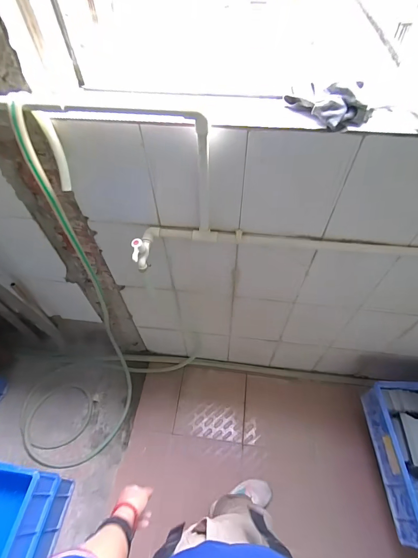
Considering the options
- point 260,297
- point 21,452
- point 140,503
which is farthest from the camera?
point 21,452

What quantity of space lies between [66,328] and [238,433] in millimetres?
926

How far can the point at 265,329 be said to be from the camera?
3.918ft

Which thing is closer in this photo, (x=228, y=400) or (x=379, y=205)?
(x=379, y=205)

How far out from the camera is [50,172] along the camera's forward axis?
681 millimetres

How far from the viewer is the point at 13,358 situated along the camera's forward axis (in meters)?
1.406

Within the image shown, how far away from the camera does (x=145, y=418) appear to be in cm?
133.3

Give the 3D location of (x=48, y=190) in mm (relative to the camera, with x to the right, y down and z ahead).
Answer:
(-337, -186, 619)

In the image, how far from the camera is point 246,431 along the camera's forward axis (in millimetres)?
1284

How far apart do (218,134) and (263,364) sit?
1.147 metres

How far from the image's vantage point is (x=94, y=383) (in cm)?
139.8

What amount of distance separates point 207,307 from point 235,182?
587mm

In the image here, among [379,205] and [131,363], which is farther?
[131,363]

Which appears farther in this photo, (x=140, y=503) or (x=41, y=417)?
(x=41, y=417)

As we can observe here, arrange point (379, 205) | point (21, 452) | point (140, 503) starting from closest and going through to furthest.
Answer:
point (140, 503)
point (379, 205)
point (21, 452)

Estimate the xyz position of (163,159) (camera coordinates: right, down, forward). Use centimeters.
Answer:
(-10.9, -28.8, 71.1)

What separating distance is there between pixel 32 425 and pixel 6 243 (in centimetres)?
83.4

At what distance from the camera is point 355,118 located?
1.661 ft

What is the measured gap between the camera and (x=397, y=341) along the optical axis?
1274mm

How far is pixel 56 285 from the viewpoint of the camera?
1.169 metres

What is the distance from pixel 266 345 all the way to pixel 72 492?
970 mm

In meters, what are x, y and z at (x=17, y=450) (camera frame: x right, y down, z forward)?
(-0.798, 0.716, 1.231)

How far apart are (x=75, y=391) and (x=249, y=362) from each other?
82.9cm
